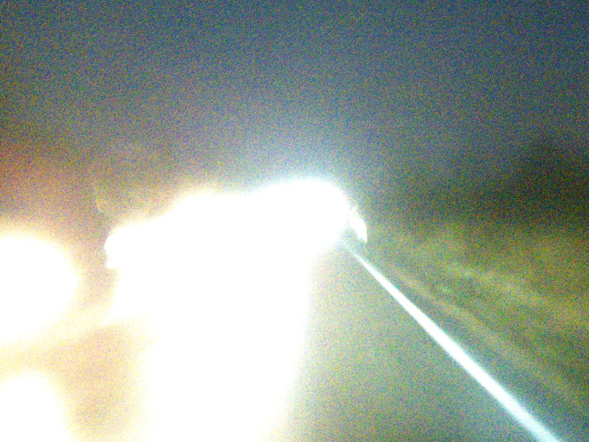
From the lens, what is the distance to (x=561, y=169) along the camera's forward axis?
1408cm

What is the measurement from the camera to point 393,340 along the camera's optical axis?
7.86 meters

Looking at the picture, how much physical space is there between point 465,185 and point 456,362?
60.6ft

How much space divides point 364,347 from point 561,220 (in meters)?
8.04

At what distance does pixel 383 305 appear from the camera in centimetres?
1073

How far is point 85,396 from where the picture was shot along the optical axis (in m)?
5.63

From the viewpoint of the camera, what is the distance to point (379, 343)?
7714mm

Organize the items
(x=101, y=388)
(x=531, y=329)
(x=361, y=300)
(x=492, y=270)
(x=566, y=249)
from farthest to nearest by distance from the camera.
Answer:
(x=492, y=270)
(x=566, y=249)
(x=361, y=300)
(x=531, y=329)
(x=101, y=388)

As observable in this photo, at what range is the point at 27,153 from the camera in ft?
71.3

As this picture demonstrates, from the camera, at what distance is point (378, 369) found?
6.53 m

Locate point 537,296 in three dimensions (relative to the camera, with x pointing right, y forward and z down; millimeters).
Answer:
(4768, 12877, 1421)

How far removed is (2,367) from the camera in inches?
303

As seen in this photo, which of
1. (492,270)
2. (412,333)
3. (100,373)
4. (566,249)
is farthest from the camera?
(492,270)

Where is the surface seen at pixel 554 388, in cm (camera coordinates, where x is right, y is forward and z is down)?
(235, 593, 144)

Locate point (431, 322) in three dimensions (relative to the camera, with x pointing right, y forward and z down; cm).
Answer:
(190, 921, 135)

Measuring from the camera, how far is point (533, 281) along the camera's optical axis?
15.0 metres

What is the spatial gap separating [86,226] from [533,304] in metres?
8.14

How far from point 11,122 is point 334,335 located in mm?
16796

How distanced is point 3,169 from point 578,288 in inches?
672

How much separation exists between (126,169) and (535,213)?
22604 millimetres

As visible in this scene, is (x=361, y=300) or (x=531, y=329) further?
(x=361, y=300)

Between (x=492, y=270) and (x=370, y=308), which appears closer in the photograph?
(x=370, y=308)
